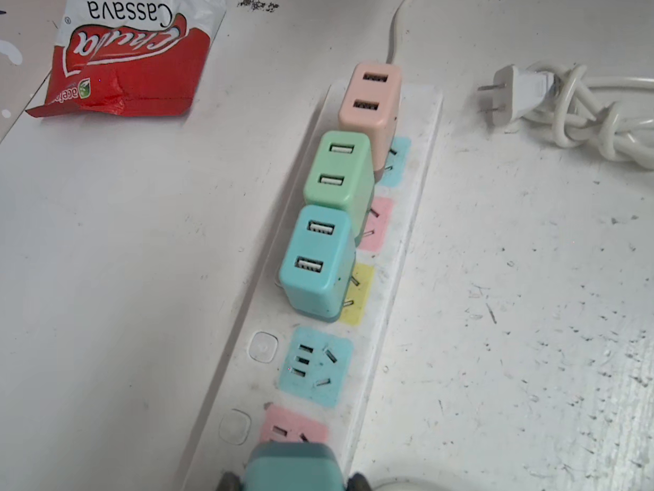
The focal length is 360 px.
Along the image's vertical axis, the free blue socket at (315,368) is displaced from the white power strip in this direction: down.
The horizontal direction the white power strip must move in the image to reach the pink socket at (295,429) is left.
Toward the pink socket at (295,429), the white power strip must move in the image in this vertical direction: down.
